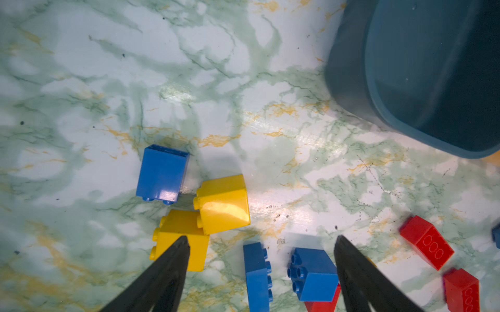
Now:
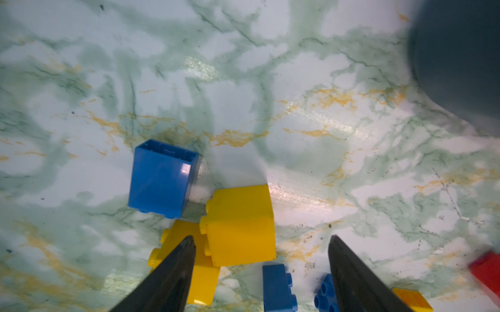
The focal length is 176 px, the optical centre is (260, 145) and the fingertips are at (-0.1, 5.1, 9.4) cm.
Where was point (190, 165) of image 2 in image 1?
[185, 160]
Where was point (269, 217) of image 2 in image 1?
[245, 197]
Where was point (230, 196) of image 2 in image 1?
[214, 183]
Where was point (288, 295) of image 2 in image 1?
[264, 263]
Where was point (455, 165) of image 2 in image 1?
[371, 152]
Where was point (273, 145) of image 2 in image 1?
[244, 144]
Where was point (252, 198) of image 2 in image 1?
[231, 183]
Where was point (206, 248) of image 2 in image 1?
[198, 221]
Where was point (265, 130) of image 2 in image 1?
[238, 134]
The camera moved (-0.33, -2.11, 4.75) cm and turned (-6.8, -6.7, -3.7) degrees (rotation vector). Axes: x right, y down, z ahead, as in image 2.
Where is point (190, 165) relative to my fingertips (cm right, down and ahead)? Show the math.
Same point in image 1: (185, 160)
Lens distortion: small
Without the rotation = (185, 160) rotated by (6.8, 6.7, 3.7) degrees = (208, 135)
Disparity in y = 135 − 165 = -30 px
Pixels from centre = 135 − 145 = -10 px
Depth = (focal length × move down − pixels from centre × move ahead) / disparity = (176 × (-2.11) − (-10) × 4.75) / (-30) = (-371.36 − (-47.5)) / (-30) = -323.86 / (-30) = 10.8 cm
Right of the camera = (x − centre x) × depth / focal length = (190 − 260) × 10.8 / 176 = -4.3 cm
Down from the camera = (y − centre y) × depth / focal length = (165 − 145) × 10.8 / 176 = 1.2 cm
Offset = (right, down, depth) − fingertips = (-4.3, 1.2, 10.8) − (-0.1, 5.1, 9.4) = (-4.2, -3.9, 1.4) cm
Would the fingertips close on that exact spot? no
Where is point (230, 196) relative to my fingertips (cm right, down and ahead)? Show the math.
Same point in image 1: (214, 183)
Lens distortion: small
Without the rotation = (214, 183) rotated by (6.8, 6.7, 3.7) degrees = (234, 159)
Disparity in y = 159 − 196 = -37 px
Pixels from centre = 159 − 145 = 14 px
Depth = (focal length × move down − pixels from centre × move ahead) / disparity = (176 × (-2.11) − 14 × 4.75) / (-37) = (-371.36 − 66.5) / (-37) = -437.86 / (-37) = 11.8 cm
Right of the camera ≈ -2.0 cm
Down from the camera ≈ 3.2 cm
Offset = (right, down, depth) − fingertips = (-2.0, 3.2, 11.8) − (-0.1, 5.1, 9.4) = (-1.9, -1.9, 2.4) cm
Would the fingertips close on that exact spot? no
